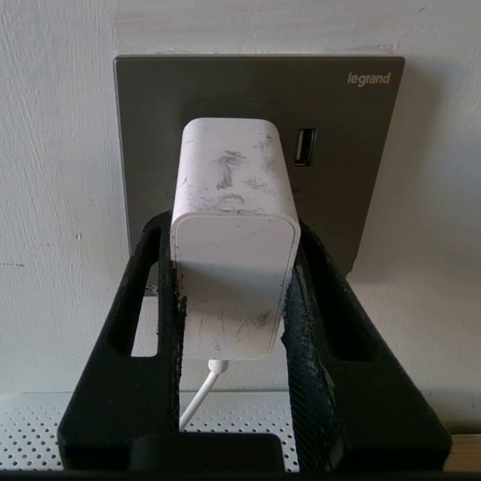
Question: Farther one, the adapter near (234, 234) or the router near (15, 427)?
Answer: It's the router.

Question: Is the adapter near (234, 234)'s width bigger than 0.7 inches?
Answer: yep

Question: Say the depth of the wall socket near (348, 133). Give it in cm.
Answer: Looks like 14.4 centimeters.

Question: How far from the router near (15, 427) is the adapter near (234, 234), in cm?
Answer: I'd say 16.1 centimeters.

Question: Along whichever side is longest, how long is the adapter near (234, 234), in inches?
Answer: Roughly 2.8 inches at its longest.

